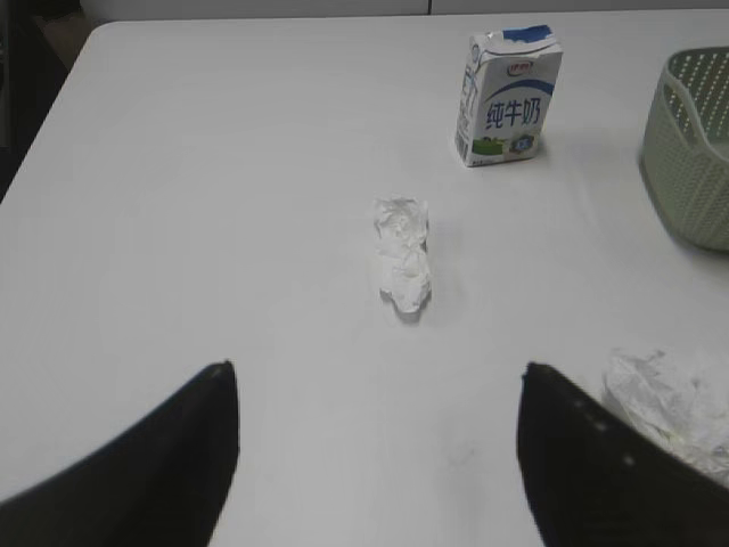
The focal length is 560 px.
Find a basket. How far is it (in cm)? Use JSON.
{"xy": [687, 131], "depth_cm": 43.0}
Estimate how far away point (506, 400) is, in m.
0.361
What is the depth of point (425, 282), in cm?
39.4
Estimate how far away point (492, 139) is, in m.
0.473
